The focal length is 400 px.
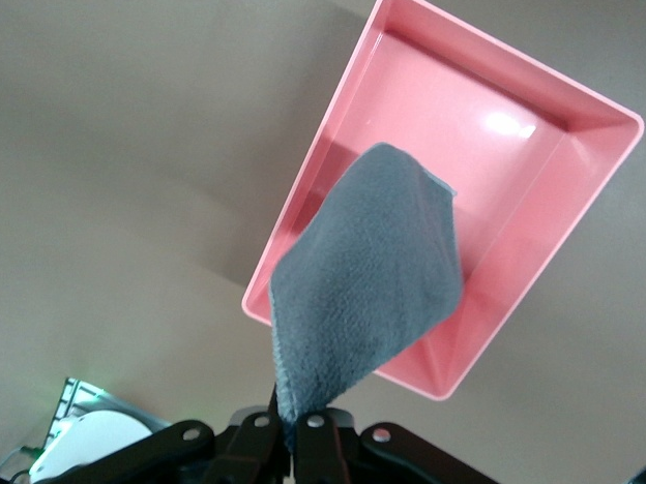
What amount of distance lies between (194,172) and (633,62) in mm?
474

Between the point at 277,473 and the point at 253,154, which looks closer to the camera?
the point at 277,473

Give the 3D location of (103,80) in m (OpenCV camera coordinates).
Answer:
(-0.245, -0.180, 0.446)

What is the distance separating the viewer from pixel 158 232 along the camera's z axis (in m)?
0.500

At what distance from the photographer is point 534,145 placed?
0.423 m

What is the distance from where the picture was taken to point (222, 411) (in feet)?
1.920

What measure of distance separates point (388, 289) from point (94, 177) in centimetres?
46.0

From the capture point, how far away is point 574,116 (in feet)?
1.246

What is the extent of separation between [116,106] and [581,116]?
0.484 meters

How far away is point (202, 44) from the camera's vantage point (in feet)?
1.393

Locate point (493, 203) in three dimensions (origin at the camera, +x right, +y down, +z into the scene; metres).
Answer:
(0.191, -0.044, 0.447)

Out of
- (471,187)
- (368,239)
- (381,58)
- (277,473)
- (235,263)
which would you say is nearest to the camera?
(277,473)

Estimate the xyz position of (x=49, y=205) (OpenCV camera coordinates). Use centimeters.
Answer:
(-34.4, -4.6, 50.3)

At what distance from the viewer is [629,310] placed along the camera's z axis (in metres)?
0.473

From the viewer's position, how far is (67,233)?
513 millimetres

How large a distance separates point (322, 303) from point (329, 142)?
328 mm

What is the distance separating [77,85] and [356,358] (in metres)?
0.479

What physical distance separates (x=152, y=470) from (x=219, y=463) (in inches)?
0.72

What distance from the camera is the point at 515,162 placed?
0.431m

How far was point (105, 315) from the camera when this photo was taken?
21.64 inches

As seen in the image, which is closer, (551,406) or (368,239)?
(368,239)

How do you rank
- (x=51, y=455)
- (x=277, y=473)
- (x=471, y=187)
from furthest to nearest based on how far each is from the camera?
(x=51, y=455) → (x=471, y=187) → (x=277, y=473)

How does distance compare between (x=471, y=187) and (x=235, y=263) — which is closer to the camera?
(x=471, y=187)
